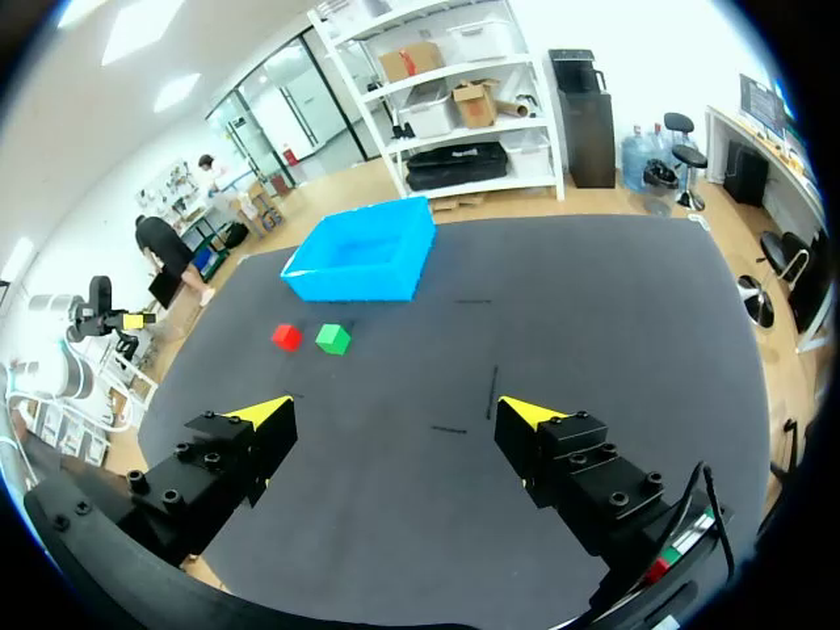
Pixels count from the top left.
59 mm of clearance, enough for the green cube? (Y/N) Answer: Y
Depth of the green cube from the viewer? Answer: 355 mm
